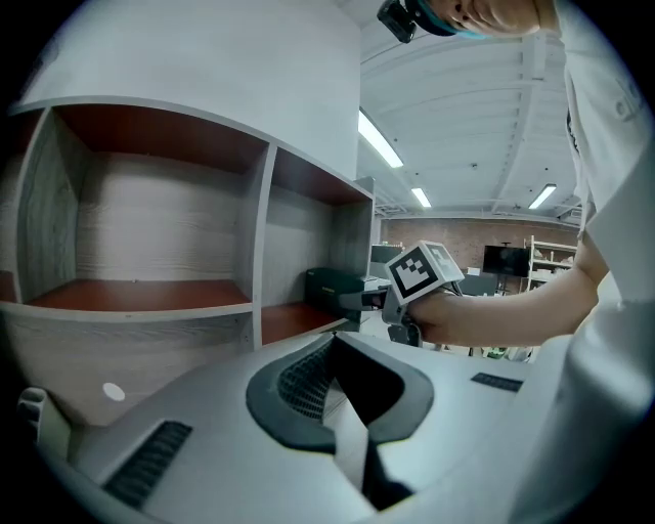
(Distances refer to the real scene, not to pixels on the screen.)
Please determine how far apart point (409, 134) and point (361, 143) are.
Close to 74.2 cm.
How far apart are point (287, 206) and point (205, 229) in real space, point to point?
Approximately 17.9 cm.
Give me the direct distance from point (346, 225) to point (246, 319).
Best guess: 31.7 cm.
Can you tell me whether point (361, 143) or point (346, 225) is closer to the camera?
Point (346, 225), it seems.
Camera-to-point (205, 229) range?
Its depth is about 22.9 cm.
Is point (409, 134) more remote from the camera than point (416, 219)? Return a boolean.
False
